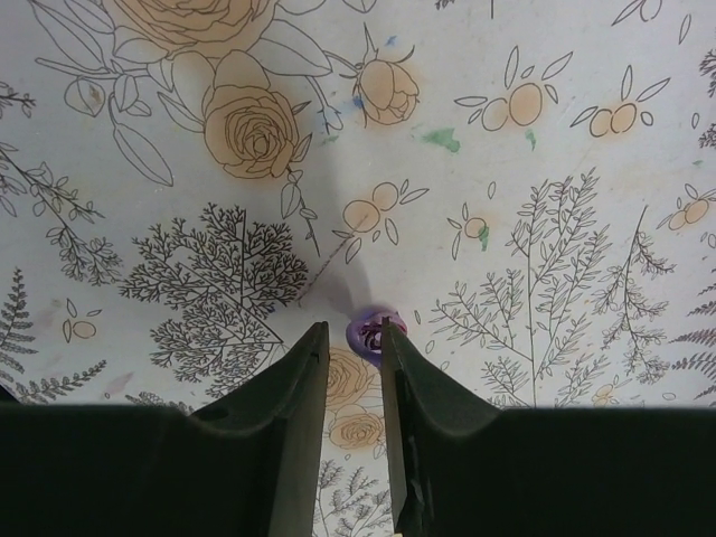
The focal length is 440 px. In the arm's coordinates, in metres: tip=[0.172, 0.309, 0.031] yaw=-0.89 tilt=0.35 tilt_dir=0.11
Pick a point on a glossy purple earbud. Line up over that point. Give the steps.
Glossy purple earbud: pixel (364, 330)
Going straight down, the gripper lands at: (345, 300)
Error right in the image ~ 0.006 m
Error up in the image ~ -0.013 m
Image right, in the arm's axes = (cos(yaw), sin(yaw)) = (cos(-0.89), sin(-0.89)) = (0.629, -0.777)
Image up, in the arm's axes = (-sin(yaw), cos(yaw)) = (0.777, 0.629)
Move = error right * image right + error up * image up = 0.006 * (0.629, -0.777) + (-0.013) * (0.777, 0.629) = (-0.006, -0.013) m
Goal = tip + move = (0.172, 0.309) + (-0.006, -0.013) = (0.166, 0.296) m
Length of the move = sqrt((-0.006)**2 + (-0.013)**2) = 0.014 m
Lined up before moving (within 0.02 m)? 0.014 < 0.02, so yes
